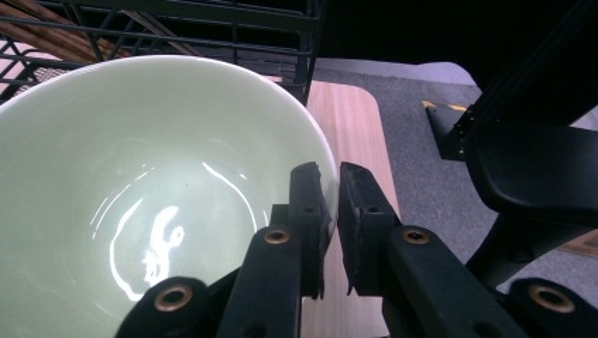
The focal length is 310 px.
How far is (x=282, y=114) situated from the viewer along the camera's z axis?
4.90 inches

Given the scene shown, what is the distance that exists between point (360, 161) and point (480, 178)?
0.09m

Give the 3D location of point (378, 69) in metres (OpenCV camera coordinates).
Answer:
(0.378, -0.463, 1.432)

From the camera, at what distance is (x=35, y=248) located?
4.20 inches

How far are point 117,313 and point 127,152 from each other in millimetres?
72

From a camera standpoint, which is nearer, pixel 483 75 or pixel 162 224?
pixel 162 224

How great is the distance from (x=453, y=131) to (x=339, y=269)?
120.6 cm

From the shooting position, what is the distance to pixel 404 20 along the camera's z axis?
3.767 ft

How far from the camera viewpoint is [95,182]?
0.14 meters

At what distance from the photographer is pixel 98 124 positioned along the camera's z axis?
125 millimetres

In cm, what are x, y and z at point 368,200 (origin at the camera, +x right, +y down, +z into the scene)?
(1.9, 0.9, 8.1)

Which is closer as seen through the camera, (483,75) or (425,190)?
(425,190)

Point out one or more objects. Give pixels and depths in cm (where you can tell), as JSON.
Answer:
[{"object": "rack", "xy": [213, 21]}, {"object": "pale green bowl", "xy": [143, 169], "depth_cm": 16.1}]

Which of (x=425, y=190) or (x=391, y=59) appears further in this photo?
(x=391, y=59)

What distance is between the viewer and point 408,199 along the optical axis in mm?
1038

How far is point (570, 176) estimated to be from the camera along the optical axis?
0.23 metres

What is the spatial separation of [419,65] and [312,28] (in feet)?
4.91

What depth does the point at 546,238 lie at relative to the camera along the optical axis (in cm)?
29.8
